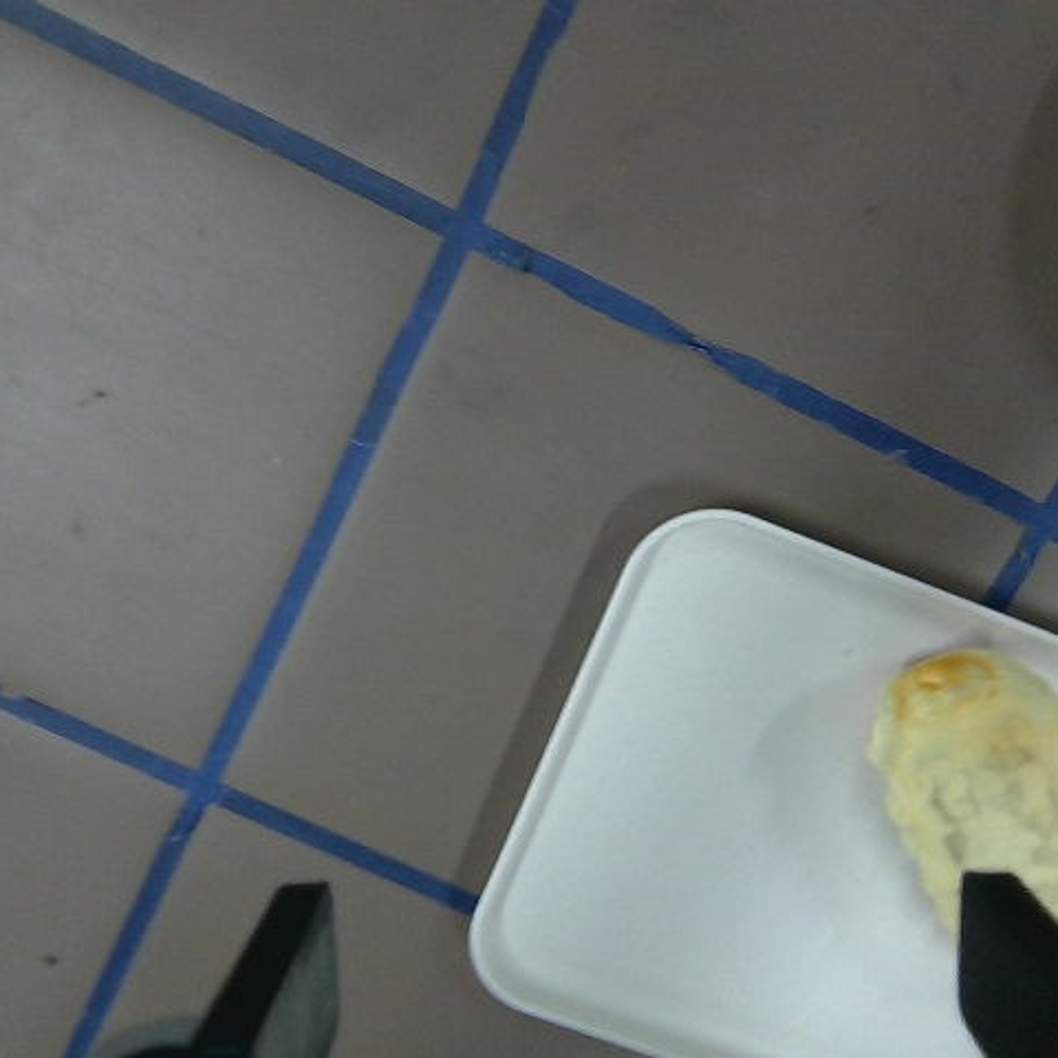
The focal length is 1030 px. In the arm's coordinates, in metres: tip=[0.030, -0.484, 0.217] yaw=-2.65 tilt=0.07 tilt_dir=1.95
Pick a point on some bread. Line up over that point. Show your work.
Bread: at (973, 748)
Going straight down, the gripper lands at: (602, 573)
Gap right in the picture ≈ 0.125 m
Gap up in the picture ≈ -0.056 m
Picture right, in the arm's axes = (cos(yaw), sin(yaw)) = (cos(-2.65), sin(-2.65)) = (-0.882, -0.472)
Picture up, in the arm's axes = (-sin(yaw), cos(yaw)) = (0.472, -0.882)
Move = gap right × picture right + gap up × picture up = 0.125 × (-0.882, -0.472) + (-0.056) × (0.472, -0.882) = (-0.137, -0.010) m
Target = tip + move = (0.030, -0.484) + (-0.137, -0.010) = (-0.107, -0.494) m
Length of the move = √((-0.137)² + (-0.010)²) = 0.137 m
Lined up before the move (within 0.02 m)? 0.137 ≥ 0.02, so no
